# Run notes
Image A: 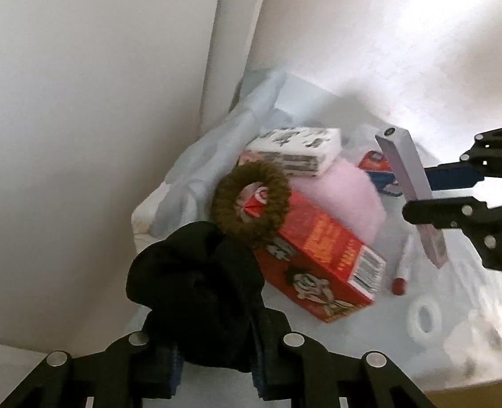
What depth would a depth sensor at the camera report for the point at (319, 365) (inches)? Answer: 2 inches
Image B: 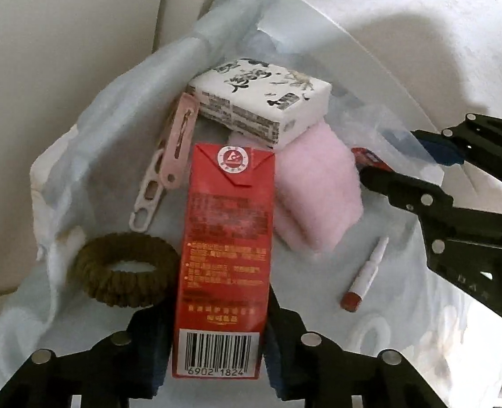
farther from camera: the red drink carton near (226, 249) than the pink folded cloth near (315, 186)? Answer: Nope
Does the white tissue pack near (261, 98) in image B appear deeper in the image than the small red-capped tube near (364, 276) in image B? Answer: Nope
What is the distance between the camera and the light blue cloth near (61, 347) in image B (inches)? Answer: 4 inches
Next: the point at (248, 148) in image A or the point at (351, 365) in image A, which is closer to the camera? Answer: The point at (351, 365) in image A
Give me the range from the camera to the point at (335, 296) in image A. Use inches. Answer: 6 inches
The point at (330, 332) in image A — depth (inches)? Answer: 7 inches
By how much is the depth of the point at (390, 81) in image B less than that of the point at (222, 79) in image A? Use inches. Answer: 3 inches
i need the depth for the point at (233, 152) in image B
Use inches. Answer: 4 inches
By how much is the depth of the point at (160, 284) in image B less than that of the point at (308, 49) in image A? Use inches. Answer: 6 inches
